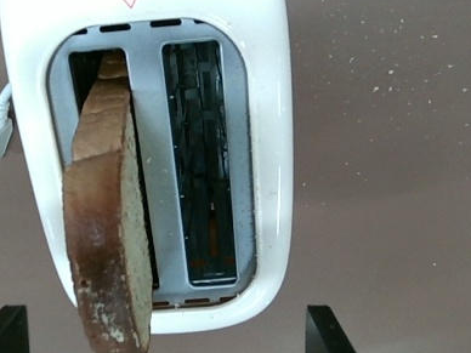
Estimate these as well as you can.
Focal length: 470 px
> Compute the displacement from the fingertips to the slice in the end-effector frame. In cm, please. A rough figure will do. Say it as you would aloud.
Two centimetres left, four centimetres up and zero centimetres back.
